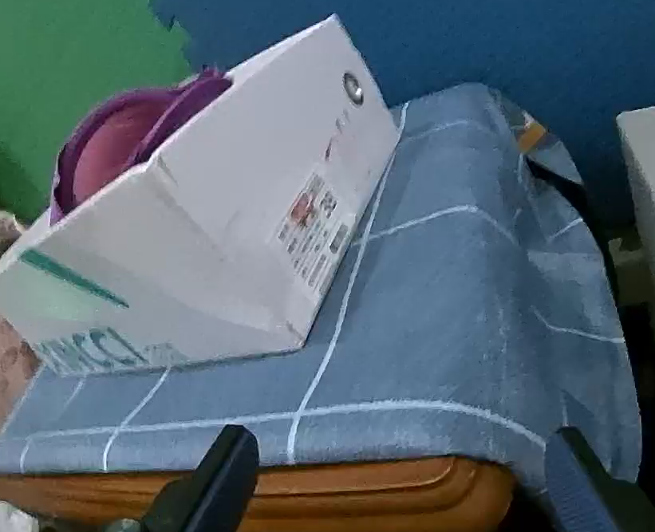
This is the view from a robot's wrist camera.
Say the depth of the white cardboard box seen at (x=218, y=233).
[A] 20.7 cm [B] 14.2 cm
Answer: A
is point (x=60, y=140) further away than 90 cm from cam
[A] Yes [B] No
Answer: B
Checking: how far is the blue checked cloth seen at (x=432, y=305) from my camera right now?
[A] 87.2 cm [B] 42.6 cm [C] 10.2 cm [D] 20.8 cm
Answer: D
is the tabletop seen at (x=328, y=501) closer than 30 cm to the camera
[A] No [B] Yes
Answer: B
What distance separates point (x=429, y=488) from the camera?
[A] 5.8 cm [B] 9.2 cm [C] 14.6 cm
Answer: C
How far from the camera would you say point (x=466, y=277) is?
[A] 21.3 cm [B] 45.9 cm
Answer: A
